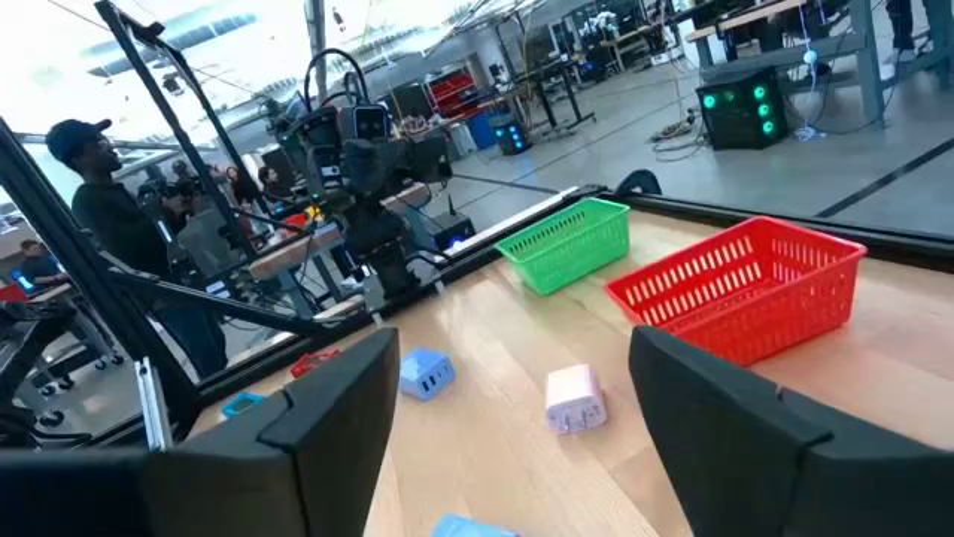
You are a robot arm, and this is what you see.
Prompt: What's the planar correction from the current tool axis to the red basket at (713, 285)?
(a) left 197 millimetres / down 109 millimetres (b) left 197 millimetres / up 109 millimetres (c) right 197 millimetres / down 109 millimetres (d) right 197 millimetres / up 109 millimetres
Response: (c)

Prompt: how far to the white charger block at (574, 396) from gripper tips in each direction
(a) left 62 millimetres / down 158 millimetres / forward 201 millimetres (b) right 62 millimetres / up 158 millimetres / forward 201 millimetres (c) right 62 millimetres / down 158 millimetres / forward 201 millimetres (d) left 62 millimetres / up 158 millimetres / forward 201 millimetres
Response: (c)

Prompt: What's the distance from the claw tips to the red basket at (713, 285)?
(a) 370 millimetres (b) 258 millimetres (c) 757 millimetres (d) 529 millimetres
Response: (a)

